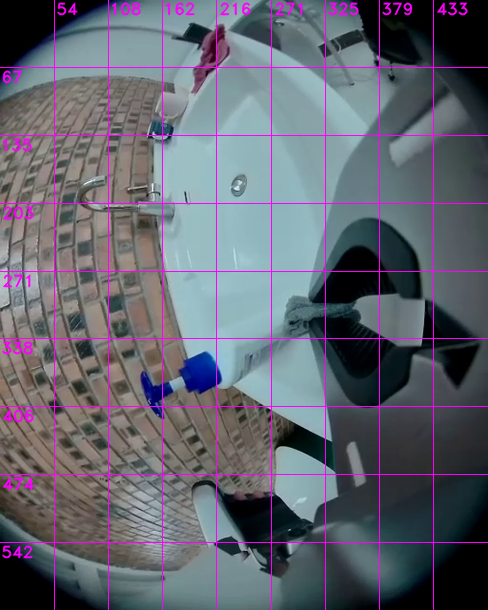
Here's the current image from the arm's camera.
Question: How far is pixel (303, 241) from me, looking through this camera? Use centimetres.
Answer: 22.0

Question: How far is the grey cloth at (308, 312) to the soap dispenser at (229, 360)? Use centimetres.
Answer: 6.9

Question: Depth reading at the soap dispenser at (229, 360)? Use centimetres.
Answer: 10.0

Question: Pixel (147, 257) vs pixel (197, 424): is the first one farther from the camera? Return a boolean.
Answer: False

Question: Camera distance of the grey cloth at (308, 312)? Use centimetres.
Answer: 10.2

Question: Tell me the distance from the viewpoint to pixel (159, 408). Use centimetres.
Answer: 7.5

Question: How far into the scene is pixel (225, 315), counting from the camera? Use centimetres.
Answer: 32.9

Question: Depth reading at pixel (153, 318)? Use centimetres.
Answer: 39.4

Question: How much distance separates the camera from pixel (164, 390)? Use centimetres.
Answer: 8.8

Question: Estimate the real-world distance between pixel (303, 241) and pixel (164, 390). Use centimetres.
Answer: 27.0

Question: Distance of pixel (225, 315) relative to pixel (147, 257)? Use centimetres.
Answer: 30.6

